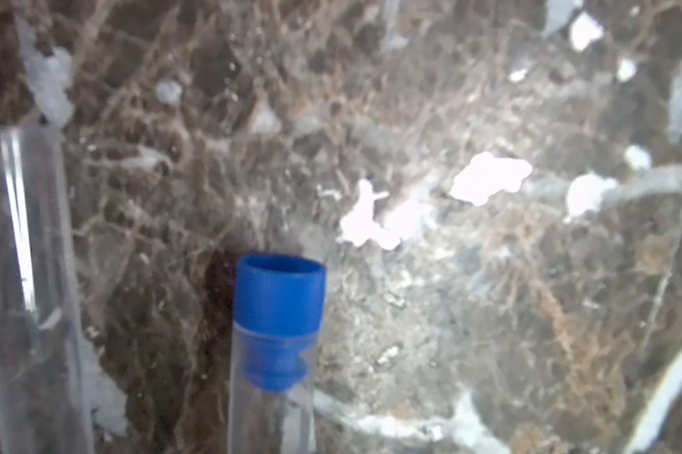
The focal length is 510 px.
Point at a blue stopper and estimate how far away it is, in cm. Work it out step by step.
Position in the image: (280, 301)
Endpoints: (271, 391), (283, 254)
Apparent size = sqrt((283 - 271)^2 + (391 - 254)^2) = 138 px
True size: about 2.4 cm
Distance = focal length * true size / apparent size = 510 * 2.4 / 138 = 8.9 cm
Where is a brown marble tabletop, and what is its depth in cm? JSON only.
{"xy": [582, 380], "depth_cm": 10.6}
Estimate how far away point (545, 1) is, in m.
0.088
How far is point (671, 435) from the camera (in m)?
0.112
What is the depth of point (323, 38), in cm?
8.6
